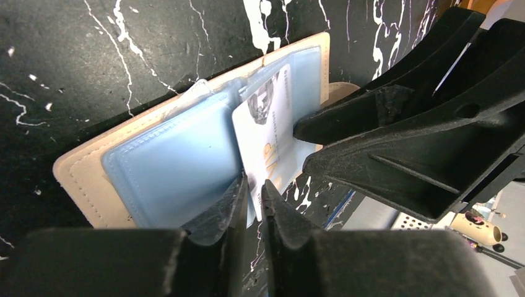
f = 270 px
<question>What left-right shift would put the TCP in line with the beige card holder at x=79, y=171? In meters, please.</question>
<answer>left: 0.057</answer>
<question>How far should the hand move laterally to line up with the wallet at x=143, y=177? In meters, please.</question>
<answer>left: 0.043</answer>
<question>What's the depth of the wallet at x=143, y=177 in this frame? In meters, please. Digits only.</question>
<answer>0.106</answer>
